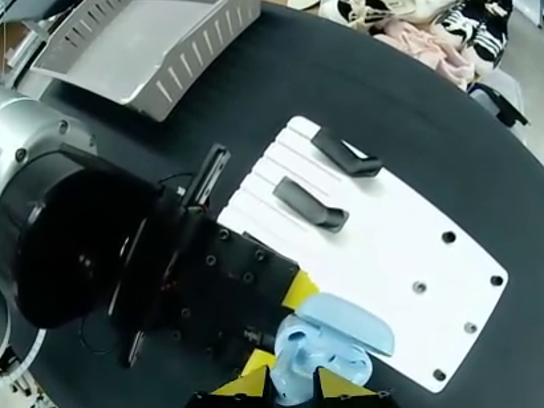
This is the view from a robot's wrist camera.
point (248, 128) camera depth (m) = 0.300
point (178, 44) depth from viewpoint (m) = 0.248
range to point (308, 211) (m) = 0.239
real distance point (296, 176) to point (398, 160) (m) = 0.110
